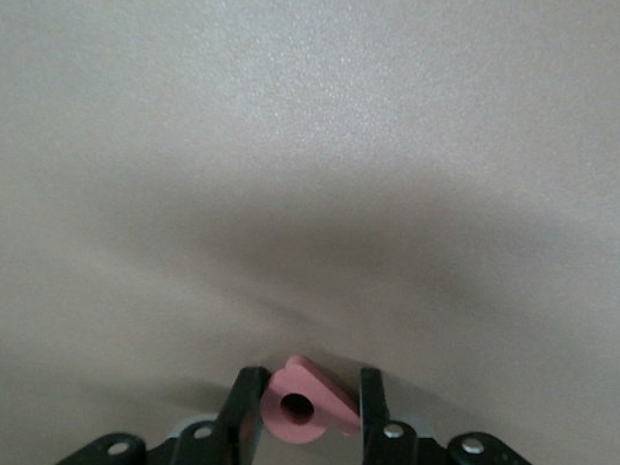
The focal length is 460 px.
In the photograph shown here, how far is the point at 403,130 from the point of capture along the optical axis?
0.141 m

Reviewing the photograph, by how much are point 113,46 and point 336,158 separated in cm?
7.8

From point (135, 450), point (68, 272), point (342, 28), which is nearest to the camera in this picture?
point (135, 450)

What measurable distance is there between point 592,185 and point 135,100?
0.148 m

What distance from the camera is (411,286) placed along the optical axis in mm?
149

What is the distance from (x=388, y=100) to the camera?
0.139 m

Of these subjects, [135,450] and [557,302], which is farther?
[557,302]

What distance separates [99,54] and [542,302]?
164 millimetres

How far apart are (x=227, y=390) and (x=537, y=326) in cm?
10.8

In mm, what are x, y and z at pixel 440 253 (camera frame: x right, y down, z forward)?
(43, 7, 146)

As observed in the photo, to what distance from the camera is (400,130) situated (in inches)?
5.54

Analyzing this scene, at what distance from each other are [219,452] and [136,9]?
0.424 feet

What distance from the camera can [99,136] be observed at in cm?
14.9

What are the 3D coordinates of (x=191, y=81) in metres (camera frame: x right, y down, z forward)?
(-0.037, -0.047, 0.143)

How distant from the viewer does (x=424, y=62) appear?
0.449ft

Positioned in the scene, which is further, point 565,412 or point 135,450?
point 565,412

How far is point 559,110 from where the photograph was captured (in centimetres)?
13.6

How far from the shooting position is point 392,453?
0.350 ft

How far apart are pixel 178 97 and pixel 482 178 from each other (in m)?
0.099

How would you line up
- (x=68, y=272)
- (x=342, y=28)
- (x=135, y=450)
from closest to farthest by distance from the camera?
(x=135, y=450)
(x=342, y=28)
(x=68, y=272)

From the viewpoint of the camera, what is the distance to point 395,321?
0.152 meters

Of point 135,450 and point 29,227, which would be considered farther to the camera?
point 29,227

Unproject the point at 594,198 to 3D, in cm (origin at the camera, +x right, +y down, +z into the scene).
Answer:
(9.1, -1.1, 13.9)
